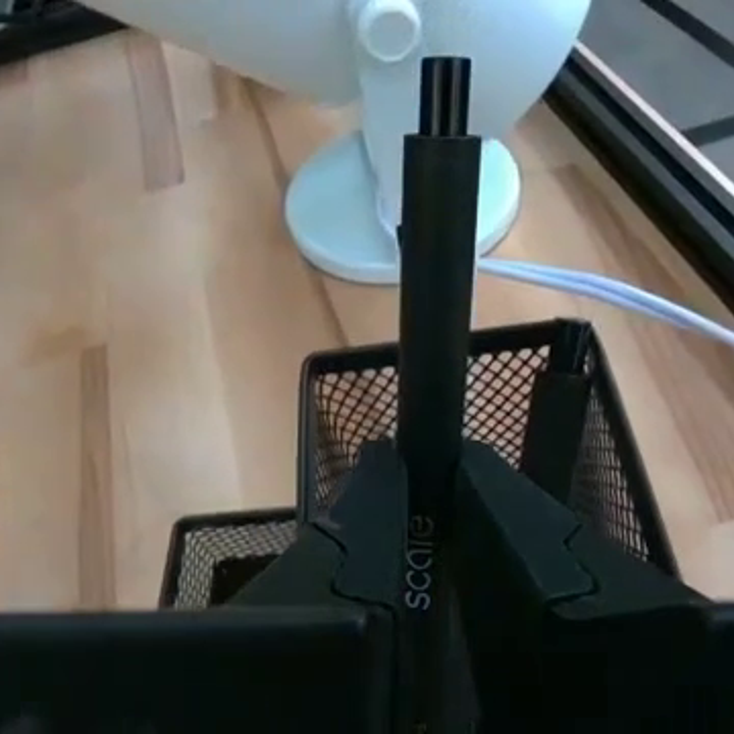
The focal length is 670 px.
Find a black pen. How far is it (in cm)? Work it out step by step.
Position in the image: (431, 306)
Edge pixels: (421, 514), (447, 58)
Size in the image = √((447 − 421)² + (514 − 58)²) = 457 px
Real size ≈ 6.2 cm
Distance = focal length × real size / size in the image = 670 × 6.2 / 457 = 9.1 cm
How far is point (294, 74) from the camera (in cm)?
20.7
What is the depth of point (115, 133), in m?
0.379
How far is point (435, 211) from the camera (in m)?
0.085
